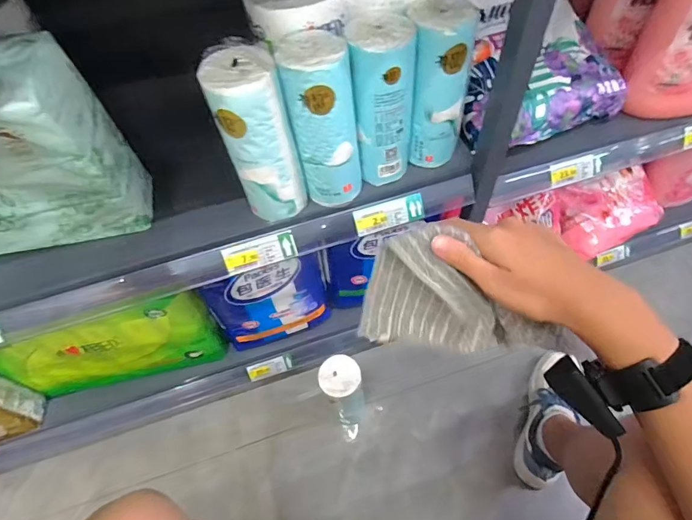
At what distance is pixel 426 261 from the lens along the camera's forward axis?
0.370 m

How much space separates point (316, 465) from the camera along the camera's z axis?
78.7 cm

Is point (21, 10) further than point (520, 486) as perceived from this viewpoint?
No

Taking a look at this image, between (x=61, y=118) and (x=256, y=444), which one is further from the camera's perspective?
(x=256, y=444)

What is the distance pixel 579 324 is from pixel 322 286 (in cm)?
53.8

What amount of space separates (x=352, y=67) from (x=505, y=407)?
69.2 cm

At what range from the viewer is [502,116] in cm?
52.1

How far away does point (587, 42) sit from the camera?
66.1cm

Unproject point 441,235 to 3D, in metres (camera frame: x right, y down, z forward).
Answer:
(0.085, -0.021, 0.368)

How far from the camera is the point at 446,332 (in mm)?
429

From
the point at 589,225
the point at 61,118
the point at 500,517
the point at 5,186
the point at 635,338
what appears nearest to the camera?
the point at 635,338

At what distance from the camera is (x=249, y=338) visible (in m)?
0.824

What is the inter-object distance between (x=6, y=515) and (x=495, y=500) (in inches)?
35.31

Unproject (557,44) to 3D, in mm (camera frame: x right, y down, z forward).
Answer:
(330, -335, 651)

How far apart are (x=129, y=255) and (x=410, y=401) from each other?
67.5 centimetres

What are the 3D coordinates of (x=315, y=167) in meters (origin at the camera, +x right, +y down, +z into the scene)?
(-0.037, -0.114, 0.530)

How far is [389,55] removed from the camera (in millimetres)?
446

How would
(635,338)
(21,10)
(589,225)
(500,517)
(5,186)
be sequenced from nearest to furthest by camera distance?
1. (635,338)
2. (5,186)
3. (21,10)
4. (500,517)
5. (589,225)

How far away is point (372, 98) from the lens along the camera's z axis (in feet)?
1.601

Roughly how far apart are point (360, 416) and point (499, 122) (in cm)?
63.6

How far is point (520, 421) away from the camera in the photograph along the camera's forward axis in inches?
31.53

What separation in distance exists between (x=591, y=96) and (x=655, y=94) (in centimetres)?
10.7

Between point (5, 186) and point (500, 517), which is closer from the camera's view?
point (5, 186)
